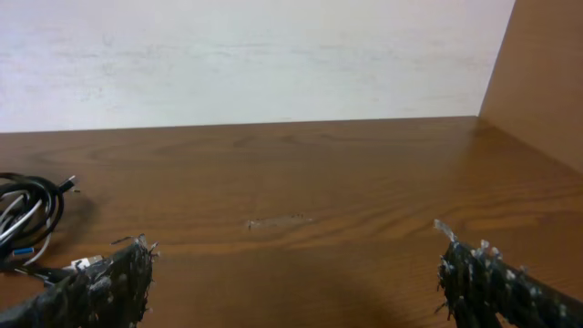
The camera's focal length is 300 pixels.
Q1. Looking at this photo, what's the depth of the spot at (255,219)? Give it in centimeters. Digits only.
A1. 36.7

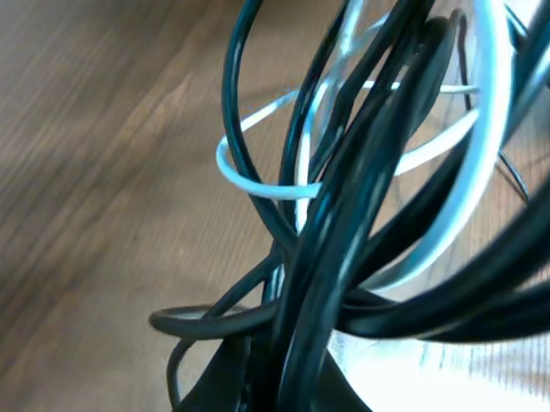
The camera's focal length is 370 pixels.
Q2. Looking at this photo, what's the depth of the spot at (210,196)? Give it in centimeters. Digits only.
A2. 30.1

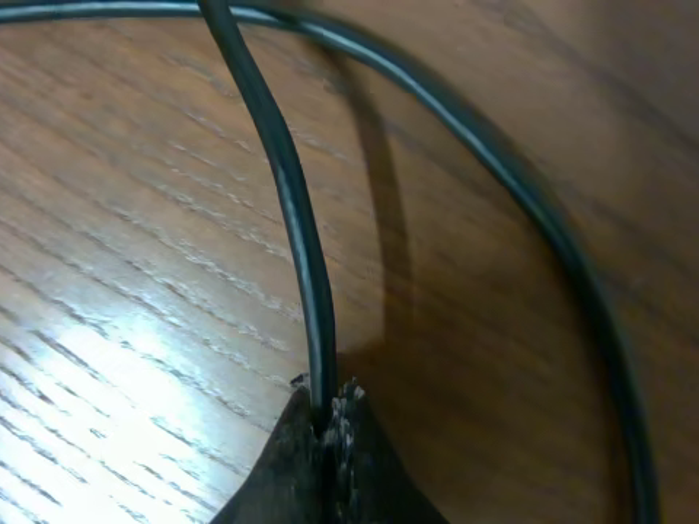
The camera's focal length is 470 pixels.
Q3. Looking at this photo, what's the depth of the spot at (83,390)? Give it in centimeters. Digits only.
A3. 10.1

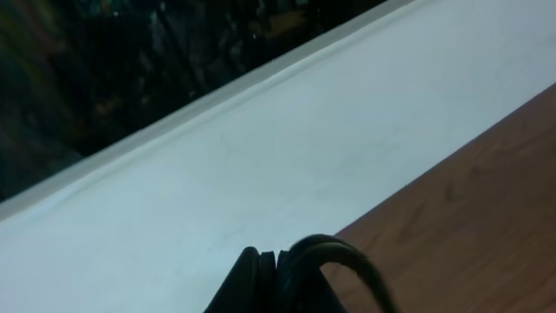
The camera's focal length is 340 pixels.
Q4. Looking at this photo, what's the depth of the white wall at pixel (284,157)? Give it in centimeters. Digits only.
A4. 60.2

